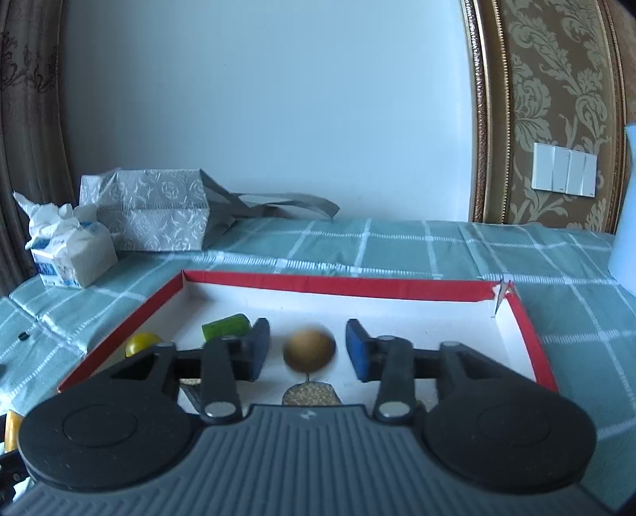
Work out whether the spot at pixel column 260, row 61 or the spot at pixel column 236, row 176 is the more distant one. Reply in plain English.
The spot at pixel column 236, row 176 sits farther back.

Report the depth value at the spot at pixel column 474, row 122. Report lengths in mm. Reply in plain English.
The camera is 416 millimetres from the spot at pixel column 474, row 122.

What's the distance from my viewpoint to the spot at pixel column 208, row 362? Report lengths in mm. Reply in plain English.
Depth: 77 millimetres.

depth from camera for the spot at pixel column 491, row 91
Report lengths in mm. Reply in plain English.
Roughly 384 millimetres from the viewpoint.

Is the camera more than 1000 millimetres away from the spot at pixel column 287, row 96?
no

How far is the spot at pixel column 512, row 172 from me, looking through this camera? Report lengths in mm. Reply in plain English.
Around 437 millimetres.

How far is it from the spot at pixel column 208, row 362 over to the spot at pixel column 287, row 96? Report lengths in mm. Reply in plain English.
Approximately 618 millimetres.

